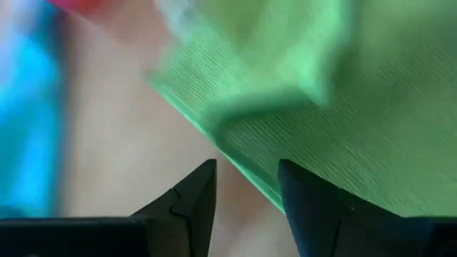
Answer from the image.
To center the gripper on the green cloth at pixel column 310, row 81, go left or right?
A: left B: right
B
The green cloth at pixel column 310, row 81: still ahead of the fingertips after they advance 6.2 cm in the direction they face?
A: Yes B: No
B
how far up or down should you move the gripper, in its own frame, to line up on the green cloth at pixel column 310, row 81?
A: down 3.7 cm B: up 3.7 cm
B
